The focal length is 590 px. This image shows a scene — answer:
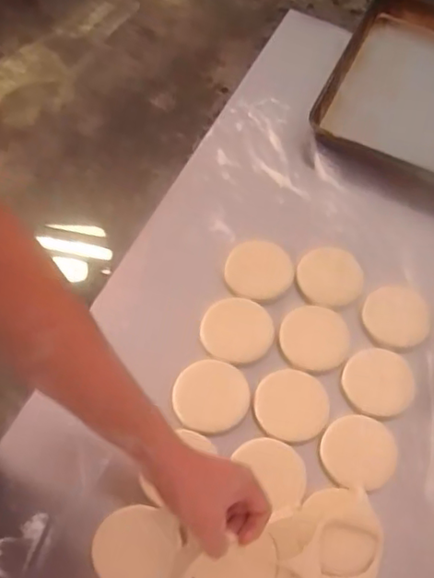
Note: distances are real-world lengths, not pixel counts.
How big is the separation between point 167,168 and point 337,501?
158.7 cm

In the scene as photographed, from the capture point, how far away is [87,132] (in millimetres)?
2136

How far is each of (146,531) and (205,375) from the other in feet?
0.699

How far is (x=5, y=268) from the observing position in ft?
1.512

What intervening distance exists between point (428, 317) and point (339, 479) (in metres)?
0.272

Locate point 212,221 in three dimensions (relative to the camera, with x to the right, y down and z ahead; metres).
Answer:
(-0.006, -0.101, 0.907)

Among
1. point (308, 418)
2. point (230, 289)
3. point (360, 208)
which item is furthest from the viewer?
point (360, 208)

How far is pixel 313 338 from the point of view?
2.674ft

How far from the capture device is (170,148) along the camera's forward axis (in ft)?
7.062

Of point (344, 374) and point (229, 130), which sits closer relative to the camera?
point (344, 374)

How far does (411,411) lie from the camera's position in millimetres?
757

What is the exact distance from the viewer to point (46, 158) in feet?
6.946

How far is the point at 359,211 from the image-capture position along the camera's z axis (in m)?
0.940

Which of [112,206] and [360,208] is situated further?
[112,206]

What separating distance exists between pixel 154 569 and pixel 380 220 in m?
0.623

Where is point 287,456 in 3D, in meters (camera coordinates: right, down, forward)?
(0.088, 0.208, 0.719)

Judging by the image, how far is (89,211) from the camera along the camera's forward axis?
2.118 meters

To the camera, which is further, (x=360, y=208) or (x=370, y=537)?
(x=360, y=208)

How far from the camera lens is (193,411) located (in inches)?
29.25

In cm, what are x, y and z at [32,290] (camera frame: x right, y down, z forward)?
(-14.4, 0.2, 47.0)

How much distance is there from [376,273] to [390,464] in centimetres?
29.8

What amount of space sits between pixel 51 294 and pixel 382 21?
0.942 metres

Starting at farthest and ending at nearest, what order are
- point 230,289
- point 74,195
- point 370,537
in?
point 74,195
point 230,289
point 370,537
